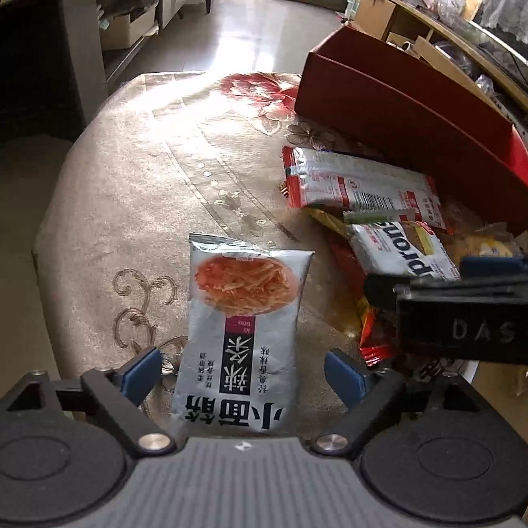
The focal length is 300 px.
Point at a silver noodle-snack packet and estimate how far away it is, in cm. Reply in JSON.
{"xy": [236, 378], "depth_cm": 13.0}
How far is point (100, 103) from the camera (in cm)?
44.0
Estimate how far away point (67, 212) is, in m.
0.18
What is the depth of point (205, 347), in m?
0.13
